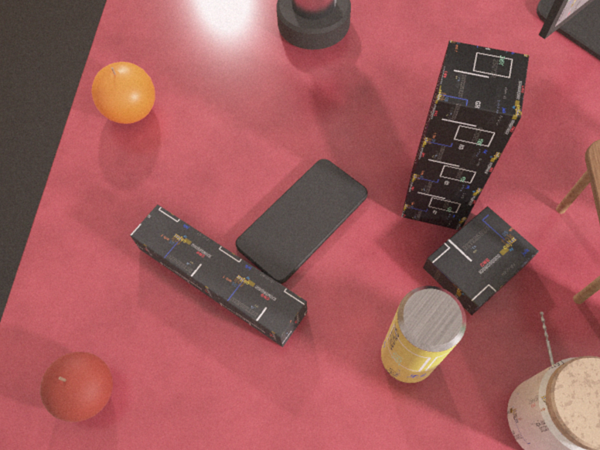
[request] In this image, which is closer: the point at [4, 369] or the point at [515, 144]?
[reply] That would be the point at [4, 369].
[request] In this image, which is closer: the point at [469, 294] or the point at [463, 117]?
[reply] That would be the point at [463, 117].
[request] In this image, which is closer: the point at [515, 45] or the box seen at [479, 259]?
[reply] That would be the box seen at [479, 259].
[request] Please report the distance between the lens and the point at [468, 54].
[reply] Around 46.0 centimetres.
